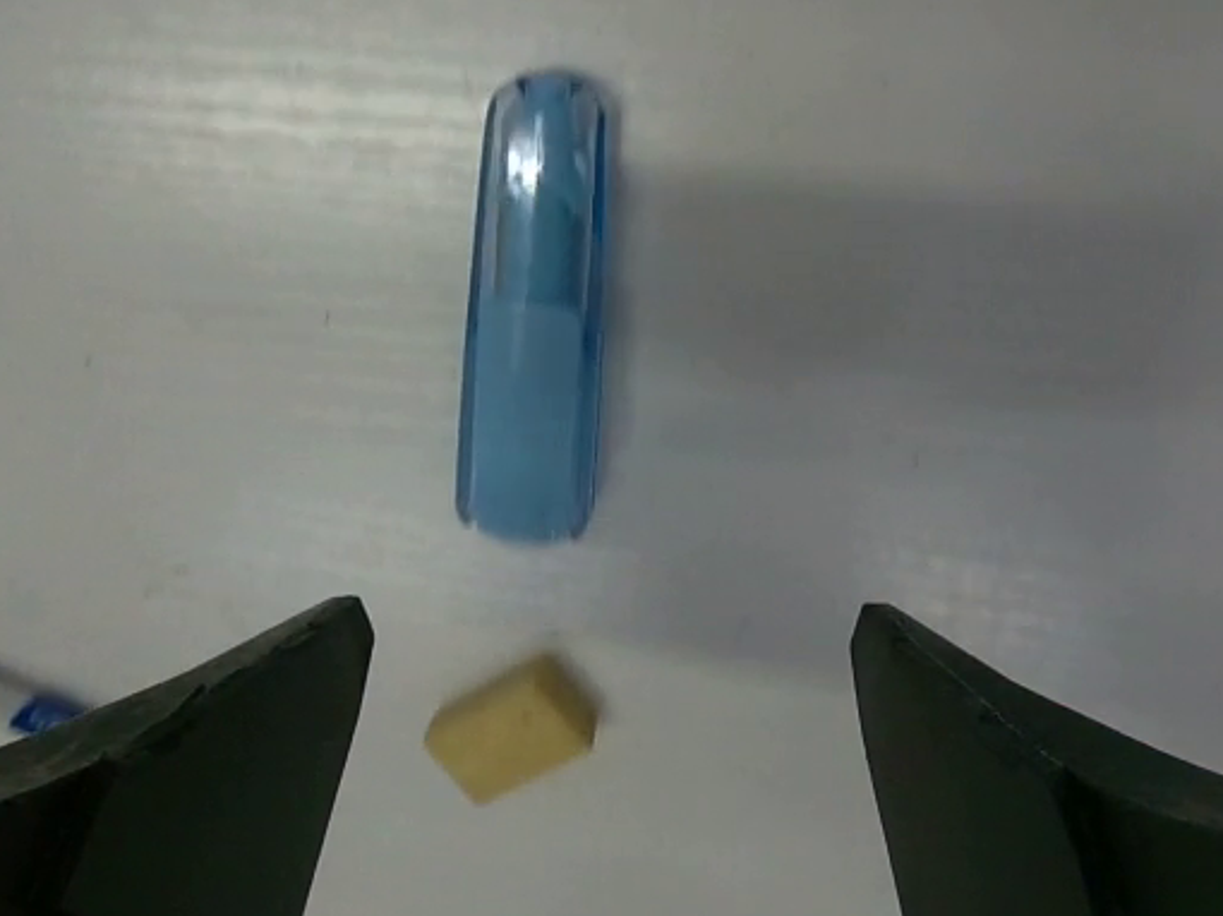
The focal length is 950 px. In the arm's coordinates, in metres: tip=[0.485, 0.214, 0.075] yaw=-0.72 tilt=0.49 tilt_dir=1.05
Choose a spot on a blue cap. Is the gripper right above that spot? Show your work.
Blue cap: at (528, 461)
Where the gripper would land: (641, 504)
Offset right in the picture: about -0.021 m
Offset up in the picture: about 0.012 m
Picture right, in the arm's axes = (cos(yaw), sin(yaw)) = (cos(-0.72), sin(-0.72)) = (0.752, -0.659)
Picture up, in the arm's axes = (-sin(yaw), cos(yaw)) = (0.659, 0.752)
Move = offset right * picture right + offset up * picture up = -0.021 * (0.752, -0.659) + 0.012 * (0.659, 0.752) = (-0.008, 0.023) m
Target = tip + move = (0.485, 0.214) + (-0.008, 0.023) = (0.477, 0.237) m
Length of the move = sqrt((-0.008)^2 + 0.023^2) = 0.024 m
Lined up (within 0.02 m)? 0.024 >= 0.02, so no
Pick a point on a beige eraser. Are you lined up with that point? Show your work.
Beige eraser: at (521, 725)
Where the gripper would land: (641, 504)
Offset right in the picture: about -0.026 m
Offset up in the picture: about -0.051 m
Picture right, in the arm's axes = (cos(yaw), sin(yaw)) = (cos(-0.72), sin(-0.72)) = (0.752, -0.659)
Picture up, in the arm's axes = (-sin(yaw), cos(yaw)) = (0.659, 0.752)
Move = offset right * picture right + offset up * picture up = -0.026 * (0.752, -0.659) + (-0.051) * (0.659, 0.752) = (-0.053, -0.021) m
Target = tip + move = (0.485, 0.214) + (-0.053, -0.021) = (0.432, 0.193) m
Length of the move = sqrt((-0.053)^2 + (-0.021)^2) = 0.057 m
Lined up (within 0.02 m)? 0.057 >= 0.02, so no
